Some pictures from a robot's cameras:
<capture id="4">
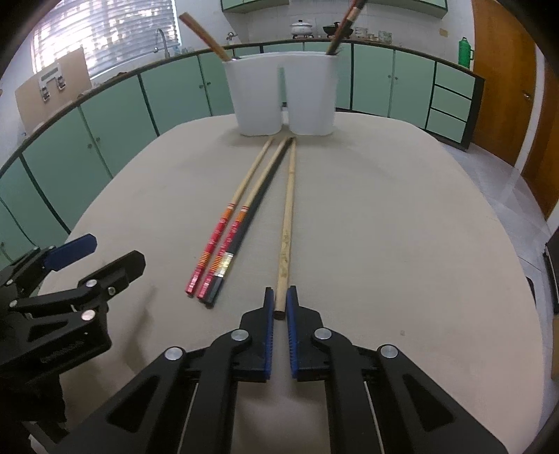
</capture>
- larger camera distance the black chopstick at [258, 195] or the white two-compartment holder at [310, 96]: white two-compartment holder
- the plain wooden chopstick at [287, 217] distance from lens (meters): 0.175
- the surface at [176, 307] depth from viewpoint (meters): 0.133
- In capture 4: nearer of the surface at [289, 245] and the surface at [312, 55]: surface at [289, 245]
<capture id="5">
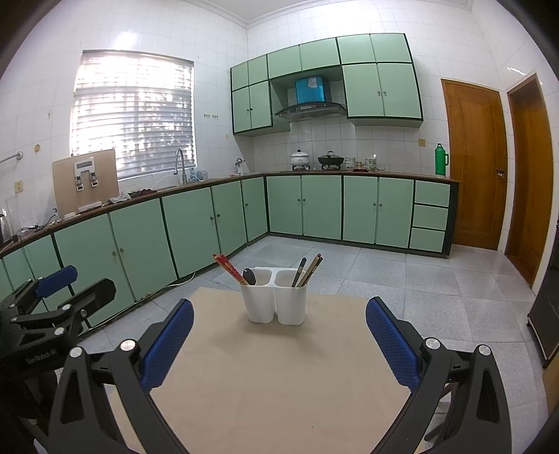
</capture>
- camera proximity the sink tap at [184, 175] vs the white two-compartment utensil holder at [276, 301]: white two-compartment utensil holder
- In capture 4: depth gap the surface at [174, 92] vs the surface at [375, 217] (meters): 0.949
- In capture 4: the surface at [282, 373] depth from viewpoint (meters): 0.103
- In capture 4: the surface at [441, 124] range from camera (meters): 1.284
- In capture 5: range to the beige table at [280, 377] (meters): 0.348
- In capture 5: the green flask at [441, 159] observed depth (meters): 1.586
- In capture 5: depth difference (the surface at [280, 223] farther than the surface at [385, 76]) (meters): 1.132
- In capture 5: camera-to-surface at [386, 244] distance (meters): 2.022
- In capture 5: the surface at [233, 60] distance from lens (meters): 2.328
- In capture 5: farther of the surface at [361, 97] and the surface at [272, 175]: surface at [272, 175]
